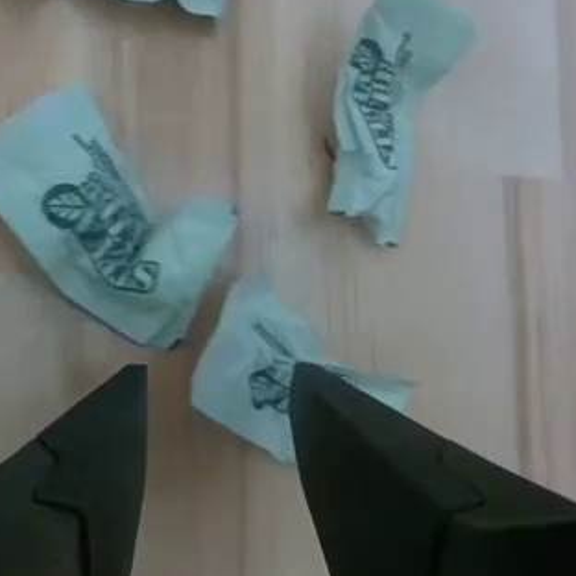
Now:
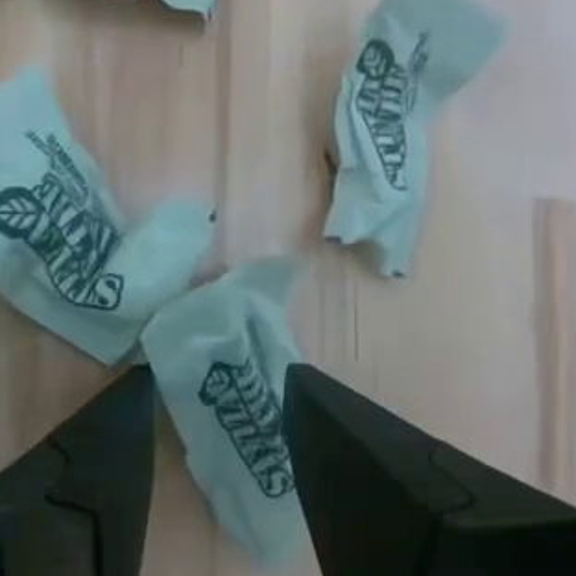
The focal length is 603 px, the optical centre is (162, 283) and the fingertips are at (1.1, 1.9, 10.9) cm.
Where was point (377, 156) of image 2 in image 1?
[371, 140]
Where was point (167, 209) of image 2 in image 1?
[195, 204]
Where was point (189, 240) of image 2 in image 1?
[215, 231]
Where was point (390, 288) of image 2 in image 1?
[384, 257]
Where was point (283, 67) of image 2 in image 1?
[286, 62]
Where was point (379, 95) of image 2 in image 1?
[371, 87]
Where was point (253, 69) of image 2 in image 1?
[261, 64]
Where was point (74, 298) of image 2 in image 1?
[115, 282]
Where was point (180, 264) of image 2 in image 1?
[207, 252]
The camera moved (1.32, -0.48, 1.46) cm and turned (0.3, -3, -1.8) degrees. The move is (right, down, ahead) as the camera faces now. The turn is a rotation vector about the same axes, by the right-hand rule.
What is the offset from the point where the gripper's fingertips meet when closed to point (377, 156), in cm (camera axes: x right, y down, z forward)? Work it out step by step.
Same point in image 1: (371, 140)
Lens distortion: small
With the camera's turn undone = (371, 140) rotated by (-0.3, 3, 1.8) degrees = (411, 148)
Disparity in x = 411 − 377 = 34 px
Pixels from centre = 411 − 162 = 249 px
Depth = (focal length × move right − pixels from centre × move ahead) / disparity = (603 × 1.32 − 249 × 1.46) / 34 = (795.96 − 363.54) / 34 = 432.42 / 34 = 12.7 cm
Right of the camera = (x − centre x) × depth / focal length = (377 − 162) × 12.7 / 603 = 4.5 cm
Down from the camera = (y − centre y) × depth / focal length = (156 − 283) × 12.7 / 603 = -2.7 cm
Offset = (right, down, depth) − fingertips = (4.5, -2.7, 12.7) − (1.1, 1.9, 10.9) = (3.4, -4.6, 1.8) cm
Between the fingers? no
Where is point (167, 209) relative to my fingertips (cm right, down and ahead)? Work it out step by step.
Same point in image 1: (195, 204)
Lens distortion: small
With the camera's turn undone = (195, 204) rotated by (-0.3, 3, 1.8) degrees = (229, 208)
Disparity in x = 229 − 167 = 62 px
Pixels from centre = 229 − 162 = 67 px
Depth = (focal length × move right − pixels from centre × move ahead) / disparity = (603 × 1.32 − 67 × 1.46) / 62 = (795.96 − 97.82) / 62 = 698.14 / 62 = 11.3 cm
Right of the camera = (x − centre x) × depth / focal length = (167 − 162) × 11.3 / 603 = 0.1 cm
Down from the camera = (y − centre y) × depth / focal length = (209 − 283) × 11.3 / 603 = -1.4 cm
Offset = (right, down, depth) − fingertips = (0.1, -1.4, 11.3) − (1.1, 1.9, 10.9) = (-1.0, -3.3, 0.4) cm
Between the fingers? no
